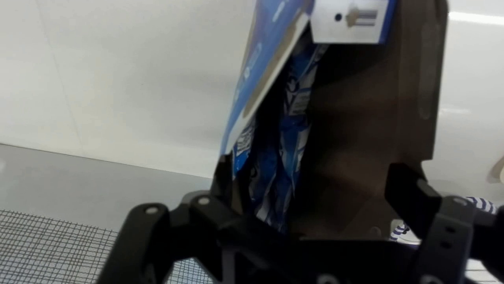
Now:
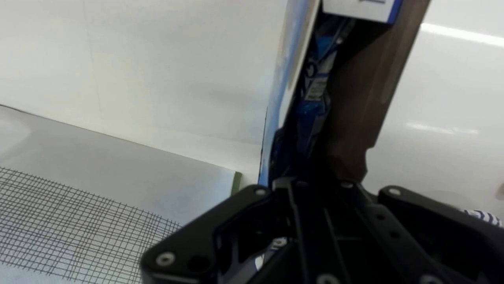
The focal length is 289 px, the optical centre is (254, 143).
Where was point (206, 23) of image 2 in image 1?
[175, 36]
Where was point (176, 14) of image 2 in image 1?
[143, 29]
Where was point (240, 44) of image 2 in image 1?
[213, 54]
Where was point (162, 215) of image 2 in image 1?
hidden
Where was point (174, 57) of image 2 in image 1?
[147, 73]
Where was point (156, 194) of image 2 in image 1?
hidden
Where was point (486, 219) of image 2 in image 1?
[480, 205]
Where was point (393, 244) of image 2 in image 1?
on the gripper
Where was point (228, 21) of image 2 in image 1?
[197, 31]
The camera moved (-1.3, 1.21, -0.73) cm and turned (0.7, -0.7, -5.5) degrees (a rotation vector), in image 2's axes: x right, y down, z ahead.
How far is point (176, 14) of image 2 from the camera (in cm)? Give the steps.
Same point in image 1: (143, 29)
Lens distortion: small
With the camera's turn undone = (143, 29) rotated by (-0.7, 0.7, 5.5) degrees = (159, 24)
Parallax in x = 159 - 176 = -17 px
Pixels from centre = 159 - 254 = -95 px
Depth = (focal length * move right - pixels from centre * move ahead) / parallax = (289 * (-1.3) - (-95) * (-0.73)) / (-17) = (-375.7 - 69.35) / (-17) = -445.05 / (-17) = 26.2 cm
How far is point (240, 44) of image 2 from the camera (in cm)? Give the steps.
Same point in image 1: (213, 54)
Lens distortion: small
With the camera's turn undone = (213, 54) rotated by (-0.7, 0.7, 5.5) degrees = (225, 55)
Parallax in x = 225 - 240 = -15 px
Pixels from centre = 225 - 254 = -29 px
Depth = (focal length * move right - pixels from centre * move ahead) / parallax = (289 * (-1.3) - (-29) * (-0.73)) / (-15) = (-375.7 - 21.17) / (-15) = -396.87 / (-15) = 26.5 cm
